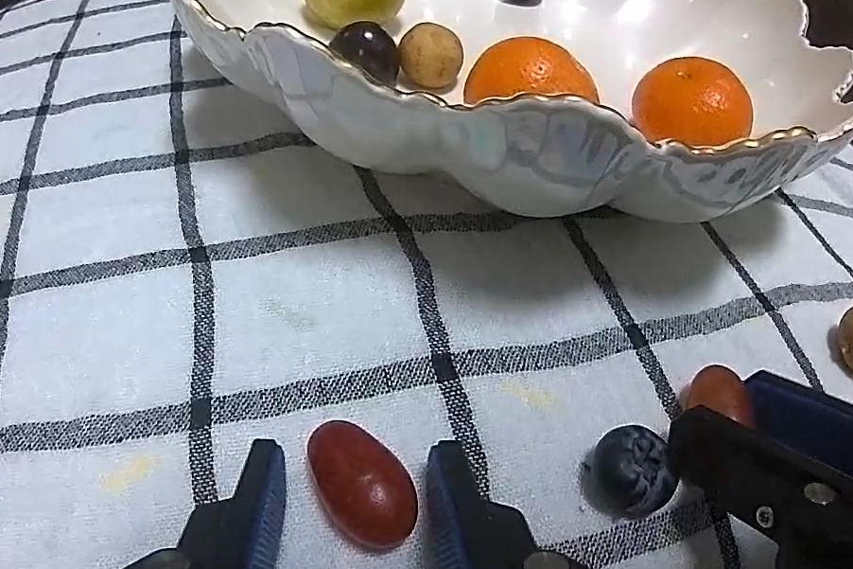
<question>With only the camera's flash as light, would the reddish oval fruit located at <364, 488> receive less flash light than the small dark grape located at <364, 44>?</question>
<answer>no</answer>
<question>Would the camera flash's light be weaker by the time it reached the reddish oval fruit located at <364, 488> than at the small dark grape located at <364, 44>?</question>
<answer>no</answer>
